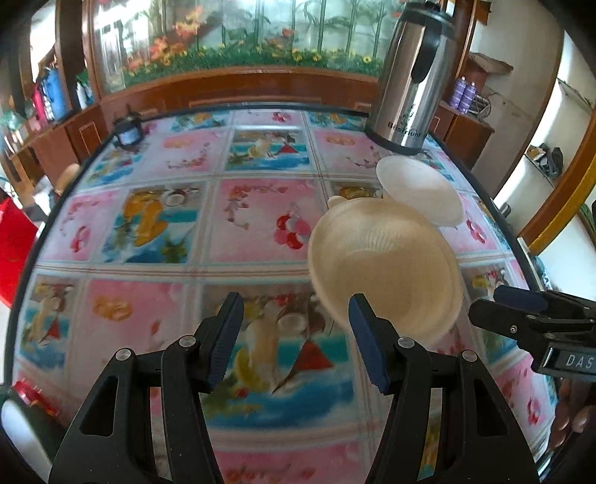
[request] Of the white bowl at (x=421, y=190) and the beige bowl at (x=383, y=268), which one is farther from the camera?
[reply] The white bowl
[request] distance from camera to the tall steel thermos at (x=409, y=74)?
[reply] 0.265 m
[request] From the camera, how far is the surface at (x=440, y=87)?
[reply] 0.269 m
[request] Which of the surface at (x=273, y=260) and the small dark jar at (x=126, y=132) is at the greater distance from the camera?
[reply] The small dark jar at (x=126, y=132)
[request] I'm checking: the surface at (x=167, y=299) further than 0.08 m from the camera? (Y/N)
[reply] Y
